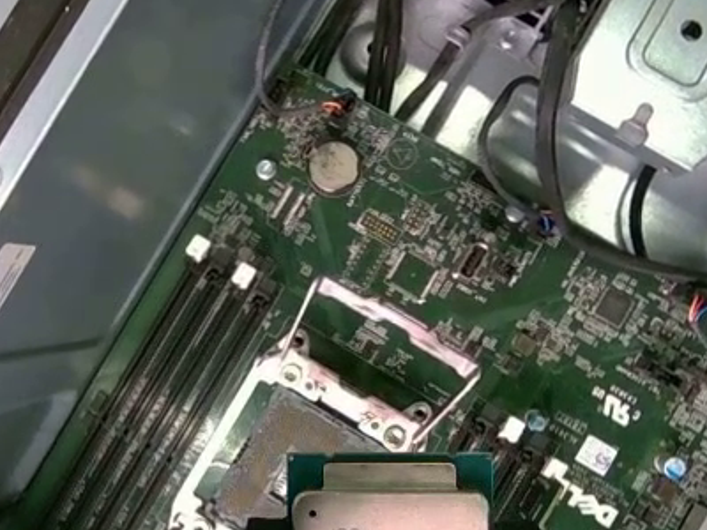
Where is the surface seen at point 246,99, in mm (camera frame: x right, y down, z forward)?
(-42, -65, 274)

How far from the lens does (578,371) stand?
276 mm

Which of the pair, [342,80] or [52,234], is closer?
[52,234]

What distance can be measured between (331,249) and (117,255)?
84 millimetres

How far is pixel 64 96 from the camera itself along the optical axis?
134 millimetres

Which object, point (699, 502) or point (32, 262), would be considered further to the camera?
point (699, 502)

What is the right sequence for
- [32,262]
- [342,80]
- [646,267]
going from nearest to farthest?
[32,262] → [646,267] → [342,80]

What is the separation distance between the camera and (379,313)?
10.94 inches

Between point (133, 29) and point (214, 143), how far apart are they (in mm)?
112

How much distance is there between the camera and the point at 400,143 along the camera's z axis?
0.922ft

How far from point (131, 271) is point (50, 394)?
5.3 cm

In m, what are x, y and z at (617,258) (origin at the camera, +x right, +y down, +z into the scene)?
(0.101, -0.002, 0.269)

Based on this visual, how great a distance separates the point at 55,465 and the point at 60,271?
0.115 meters

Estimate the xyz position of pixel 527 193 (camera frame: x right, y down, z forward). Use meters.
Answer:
(0.070, -0.029, 0.283)

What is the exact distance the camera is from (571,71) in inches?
7.86

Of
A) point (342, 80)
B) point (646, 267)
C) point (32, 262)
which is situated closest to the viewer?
point (32, 262)

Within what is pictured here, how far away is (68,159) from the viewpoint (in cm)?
16.7

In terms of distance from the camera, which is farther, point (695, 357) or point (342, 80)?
point (342, 80)

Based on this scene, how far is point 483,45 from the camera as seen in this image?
0.971 ft

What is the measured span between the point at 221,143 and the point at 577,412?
0.175m

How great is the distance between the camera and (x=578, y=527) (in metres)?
0.273

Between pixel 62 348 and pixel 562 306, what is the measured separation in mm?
187

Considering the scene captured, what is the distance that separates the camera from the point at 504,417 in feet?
0.851
